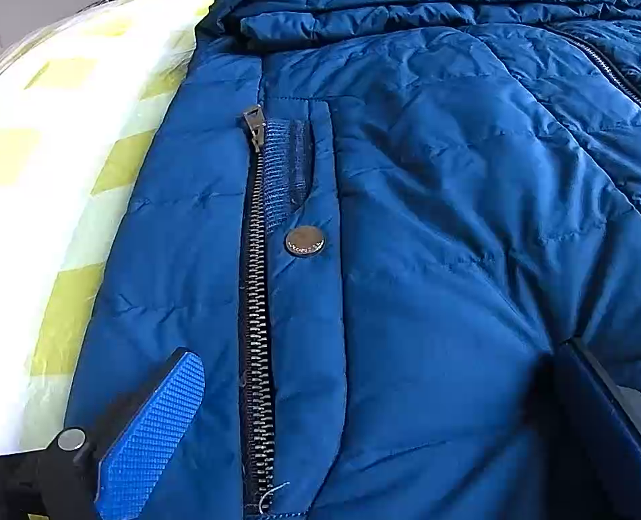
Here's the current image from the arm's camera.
What is the distance between the camera and the surface at (333, 395)? (Unit: inches) A rough figure will do. Format: JSON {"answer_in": 4}
Give me the range from the camera to the surface at (546, 424). (Unit: inches) A rough figure will do. Format: JSON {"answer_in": 3}
How do the surface at (195, 185) and the surface at (509, 339) compare, which is closer to the camera? Format: JSON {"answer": "surface at (509, 339)"}
closer one? the surface at (338, 133) / the surface at (535, 280)
Format: JSON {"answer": "surface at (535, 280)"}
